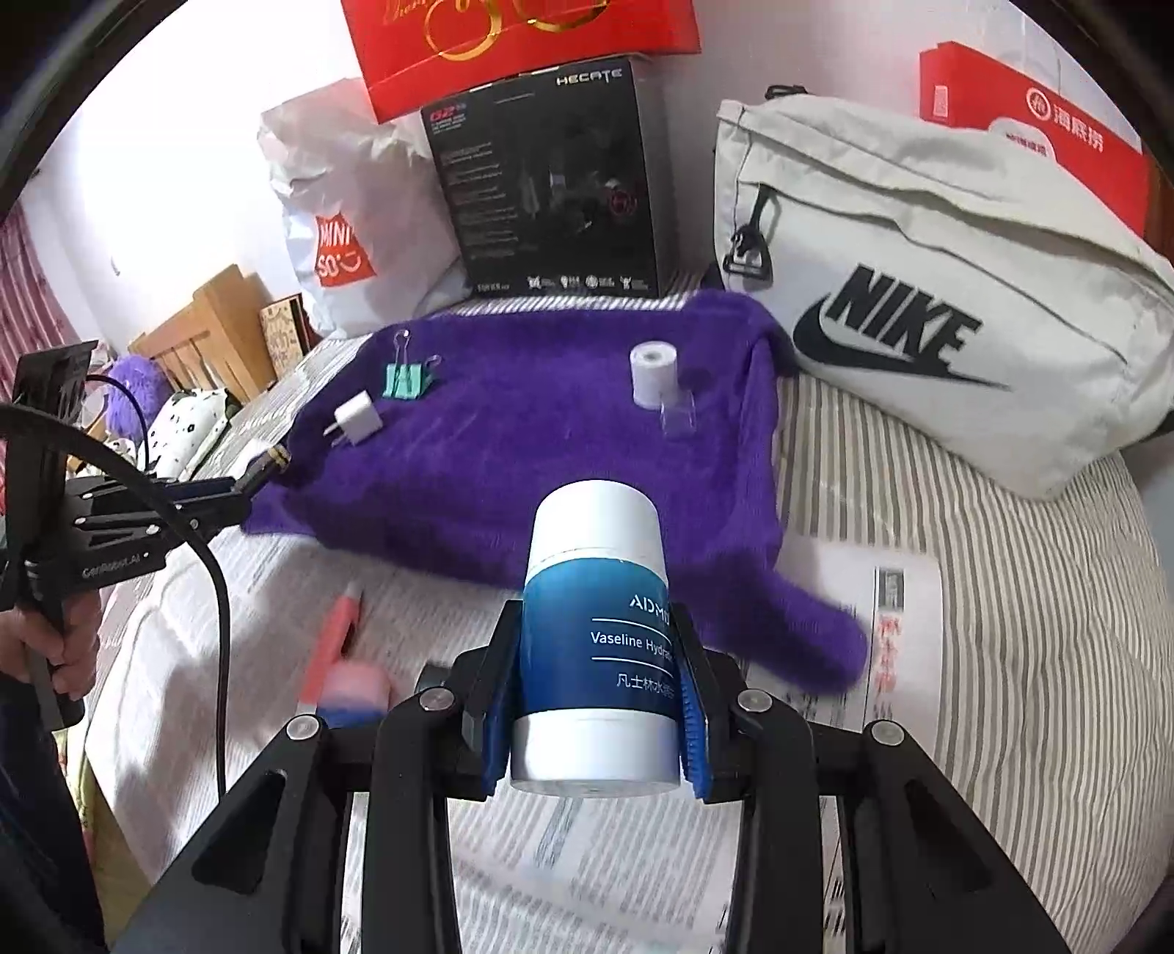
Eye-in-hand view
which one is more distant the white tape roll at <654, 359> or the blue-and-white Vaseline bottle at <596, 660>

the white tape roll

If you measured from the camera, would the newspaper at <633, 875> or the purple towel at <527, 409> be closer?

the newspaper

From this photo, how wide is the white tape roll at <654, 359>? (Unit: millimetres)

28 millimetres

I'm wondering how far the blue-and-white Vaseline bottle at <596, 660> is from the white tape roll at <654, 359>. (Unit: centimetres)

21.7 centimetres

